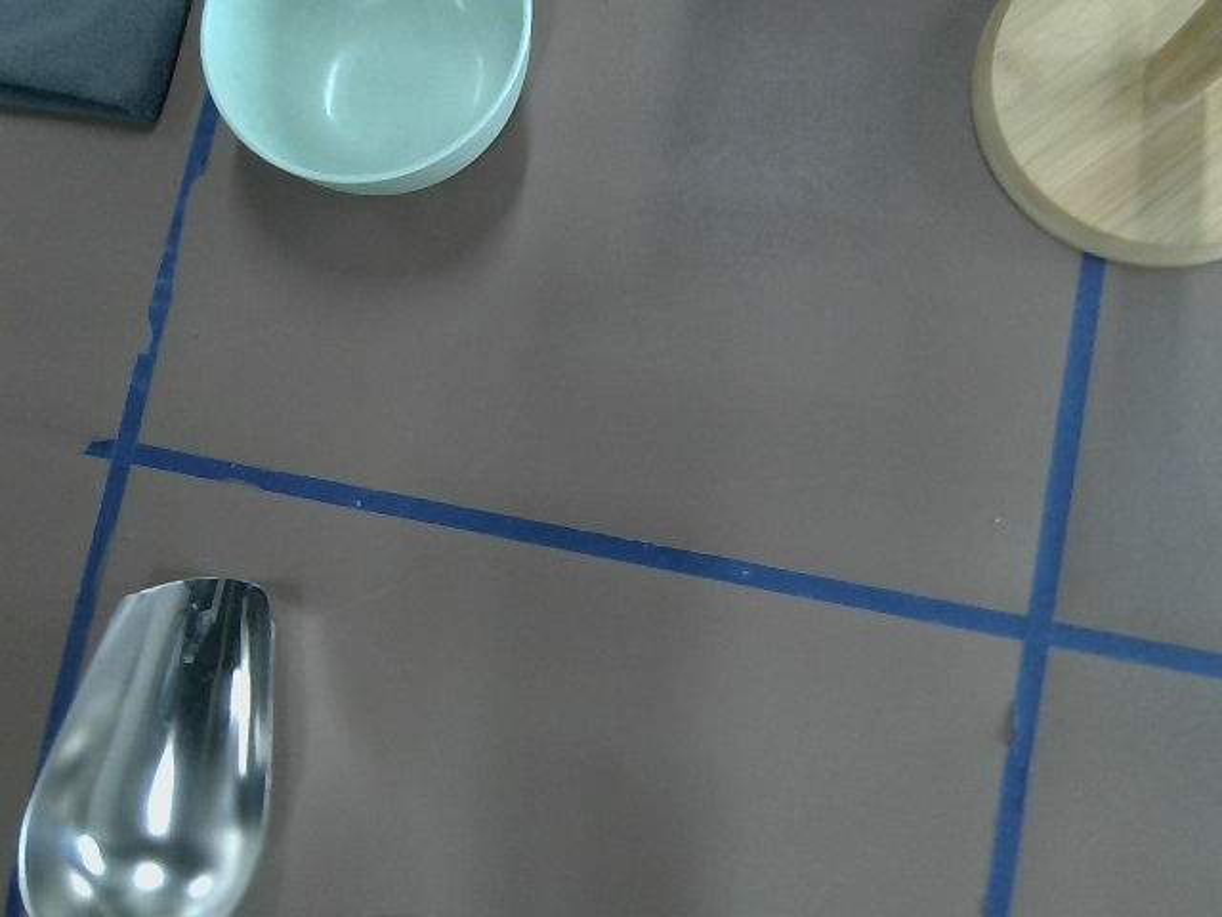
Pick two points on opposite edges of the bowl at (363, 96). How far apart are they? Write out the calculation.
Real size ≈ 12.2 cm
Edge pixels: (212, 97), (518, 97)
Size in the image = 518 − 212 = 306 px
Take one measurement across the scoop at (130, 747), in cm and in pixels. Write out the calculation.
Real size ≈ 9.2 cm
Edge pixels: (52, 747), (272, 747)
Size in the image = 272 − 52 = 220 px
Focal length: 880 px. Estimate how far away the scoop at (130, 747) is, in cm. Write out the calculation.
Distance from the camera = focal length × real size ÷ size in the image = 880 × 9.2 ÷ 220 = 36.8 cm
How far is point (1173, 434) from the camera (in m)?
0.359
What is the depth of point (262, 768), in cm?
36.6
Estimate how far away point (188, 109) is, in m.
0.414
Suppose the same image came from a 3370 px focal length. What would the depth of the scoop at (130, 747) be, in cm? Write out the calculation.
Distance from the camera = focal length × real size ÷ size in the image = 3370 × 9.2 ÷ 220 = 140.9 cm
